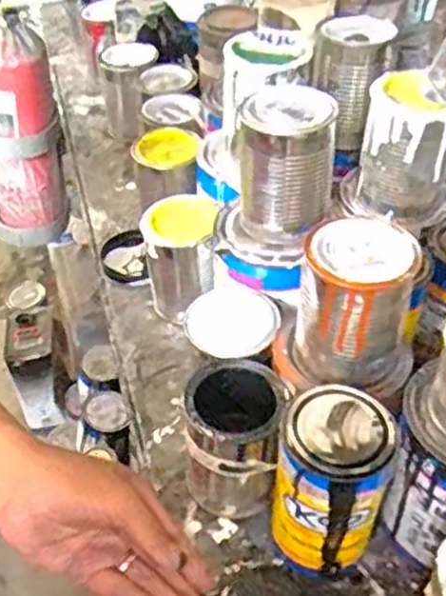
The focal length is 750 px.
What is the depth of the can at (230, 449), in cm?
56.7
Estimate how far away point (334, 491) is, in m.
0.479
